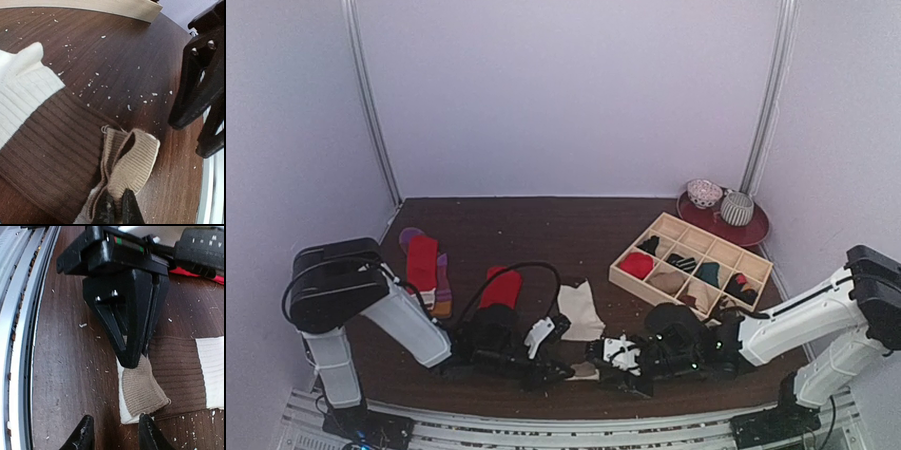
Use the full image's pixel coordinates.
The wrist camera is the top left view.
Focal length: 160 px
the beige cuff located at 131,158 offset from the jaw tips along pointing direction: 0.015 m
